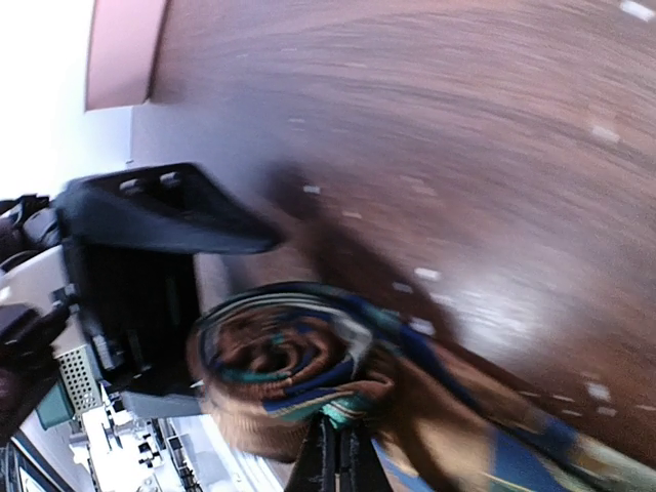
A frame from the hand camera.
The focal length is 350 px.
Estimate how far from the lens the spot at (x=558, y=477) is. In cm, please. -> About 5.9 cm
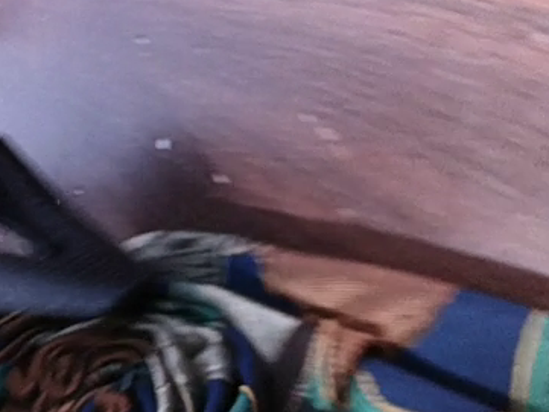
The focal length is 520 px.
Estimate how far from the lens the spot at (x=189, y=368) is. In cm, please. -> About 8.6 cm
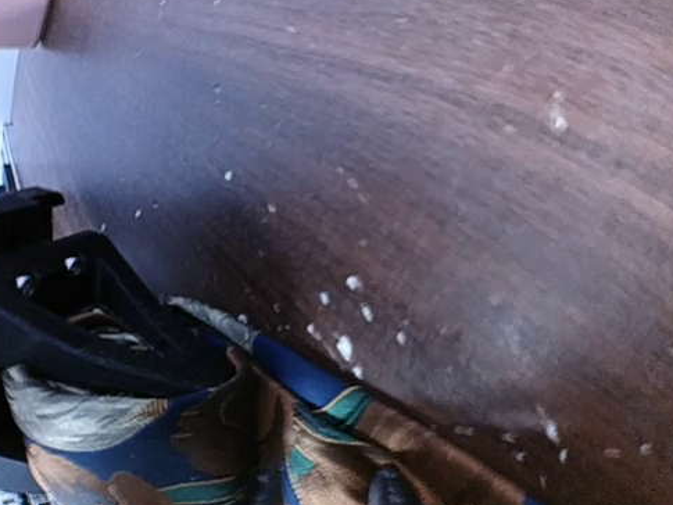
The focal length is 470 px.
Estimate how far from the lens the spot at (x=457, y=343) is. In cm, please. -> About 8.5 cm
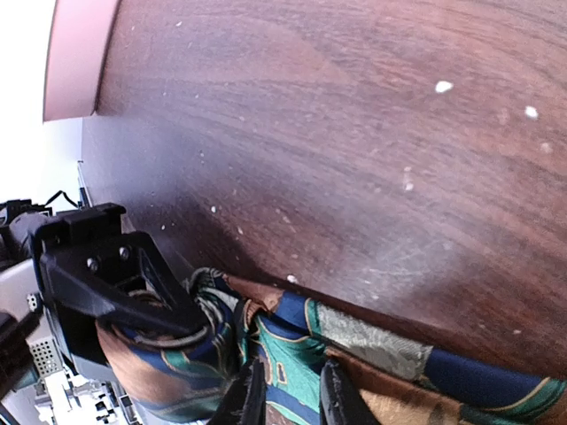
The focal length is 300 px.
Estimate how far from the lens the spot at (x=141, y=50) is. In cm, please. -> About 20.2 cm
